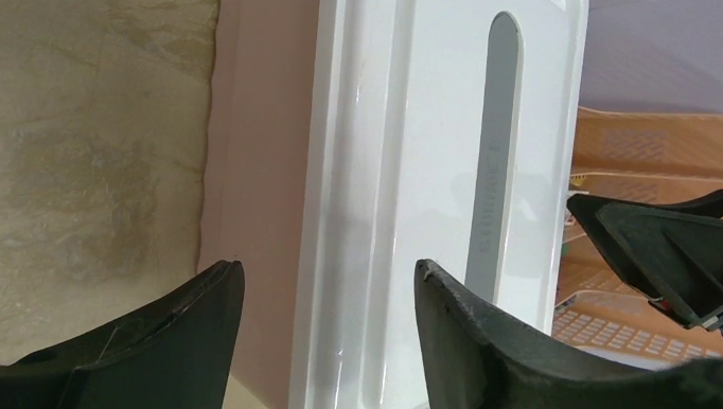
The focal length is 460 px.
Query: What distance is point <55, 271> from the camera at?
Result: Its depth is about 23.3 centimeters.
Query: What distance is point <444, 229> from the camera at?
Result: Its depth is about 21.5 centimeters.
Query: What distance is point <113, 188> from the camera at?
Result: Its depth is about 24.8 centimeters.
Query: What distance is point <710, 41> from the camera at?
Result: Its depth is about 66.9 centimeters.
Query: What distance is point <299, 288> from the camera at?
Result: Its depth is about 17.5 centimeters.
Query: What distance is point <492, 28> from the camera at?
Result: Its depth is about 22.6 centimeters.
